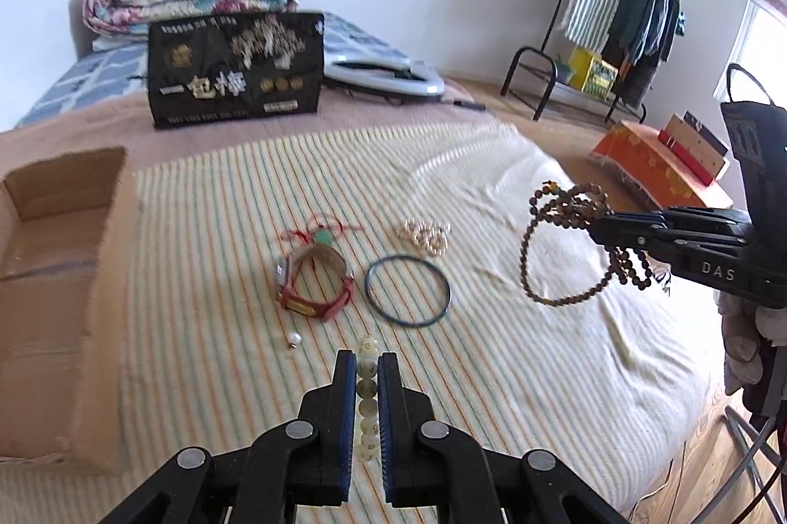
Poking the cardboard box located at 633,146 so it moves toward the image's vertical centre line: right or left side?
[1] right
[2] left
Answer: 1
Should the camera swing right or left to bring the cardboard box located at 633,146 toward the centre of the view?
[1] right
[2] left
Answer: 1
